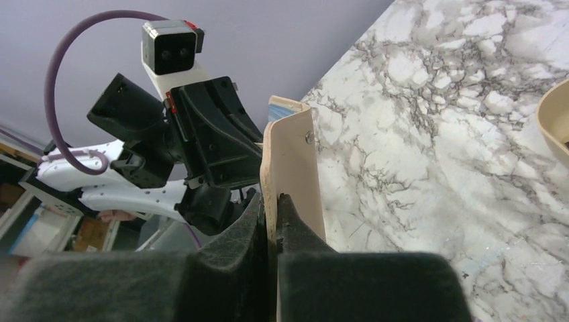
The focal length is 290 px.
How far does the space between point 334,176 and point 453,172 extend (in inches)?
7.28

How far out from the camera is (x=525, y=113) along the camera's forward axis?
1.015ft

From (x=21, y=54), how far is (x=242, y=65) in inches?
17.28

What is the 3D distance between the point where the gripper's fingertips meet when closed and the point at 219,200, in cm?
36.6

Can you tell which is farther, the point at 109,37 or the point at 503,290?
the point at 109,37

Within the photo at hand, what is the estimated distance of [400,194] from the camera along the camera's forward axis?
371mm

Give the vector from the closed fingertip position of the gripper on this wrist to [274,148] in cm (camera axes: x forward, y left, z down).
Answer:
(-1.2, 0.0, -2.6)

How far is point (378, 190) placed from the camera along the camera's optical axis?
39.9 centimetres

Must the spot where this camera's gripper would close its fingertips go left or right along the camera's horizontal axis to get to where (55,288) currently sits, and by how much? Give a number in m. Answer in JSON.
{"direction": "left", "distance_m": 0.020}

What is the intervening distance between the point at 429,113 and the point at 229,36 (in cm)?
45.5

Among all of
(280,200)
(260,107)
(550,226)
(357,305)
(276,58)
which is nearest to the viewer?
(357,305)

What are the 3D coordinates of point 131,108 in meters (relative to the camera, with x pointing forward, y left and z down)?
(0.311, 0.167, -0.059)

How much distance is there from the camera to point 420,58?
472mm

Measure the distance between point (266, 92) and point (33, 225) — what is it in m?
2.194

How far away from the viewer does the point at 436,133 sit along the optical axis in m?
0.377

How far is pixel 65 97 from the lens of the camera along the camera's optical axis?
635 millimetres

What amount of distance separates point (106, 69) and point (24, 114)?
21.1 cm

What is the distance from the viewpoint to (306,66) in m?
0.717

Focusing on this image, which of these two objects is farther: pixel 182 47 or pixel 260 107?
pixel 260 107

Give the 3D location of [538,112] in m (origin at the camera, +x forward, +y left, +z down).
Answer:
(0.258, -0.226, -0.045)

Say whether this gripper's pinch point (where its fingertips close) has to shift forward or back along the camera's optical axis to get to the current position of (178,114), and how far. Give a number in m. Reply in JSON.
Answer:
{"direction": "forward", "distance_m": 0.117}

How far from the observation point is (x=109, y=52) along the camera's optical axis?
1.986 ft

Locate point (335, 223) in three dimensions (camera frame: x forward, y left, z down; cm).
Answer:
(42.6, -7.2, 8.8)

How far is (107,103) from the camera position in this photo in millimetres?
299

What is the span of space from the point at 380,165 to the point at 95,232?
2.531 meters

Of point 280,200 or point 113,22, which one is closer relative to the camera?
point 280,200

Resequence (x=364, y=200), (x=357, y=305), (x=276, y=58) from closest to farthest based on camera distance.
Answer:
(x=357, y=305) → (x=364, y=200) → (x=276, y=58)
